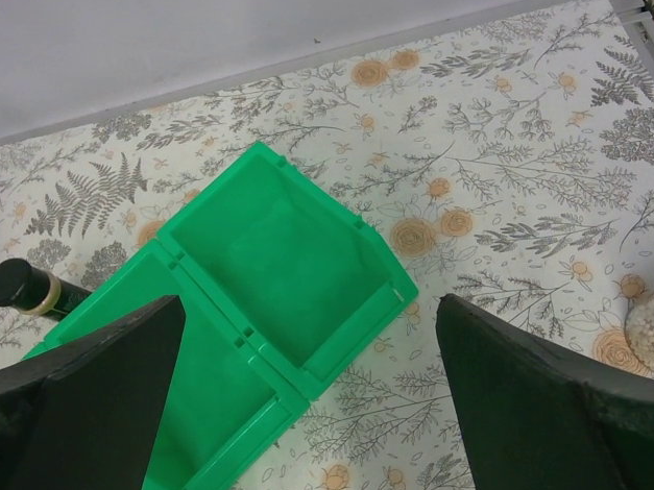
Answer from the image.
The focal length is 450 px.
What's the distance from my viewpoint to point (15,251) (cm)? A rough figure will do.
Seen from the camera, point (15,251) lies at a depth of 49 cm.
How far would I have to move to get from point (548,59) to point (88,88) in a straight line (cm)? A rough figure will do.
A string stretched from point (548,59) to point (88,88) would measure 52 cm.
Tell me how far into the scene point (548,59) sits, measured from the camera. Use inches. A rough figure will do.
The distance between the lens and point (548,59) is 18 in.
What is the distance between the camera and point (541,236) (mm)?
Relative to the camera, point (541,236) sits at a depth of 389 mm.
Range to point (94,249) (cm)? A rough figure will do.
Looking through the camera, point (94,249) is about 47 cm away.
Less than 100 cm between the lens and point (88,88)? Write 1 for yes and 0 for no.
1
